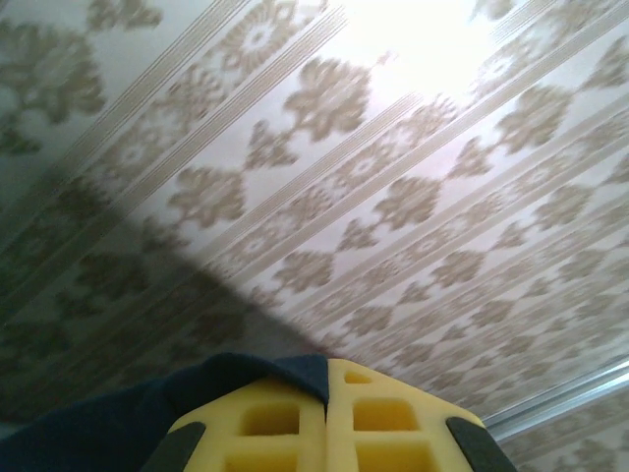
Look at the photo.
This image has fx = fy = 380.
measured depth of point 262,71	279 mm.
measured depth of point 317,230	392 mm.
measured depth of point 229,225	366 mm.
measured depth of point 377,303	495 mm.
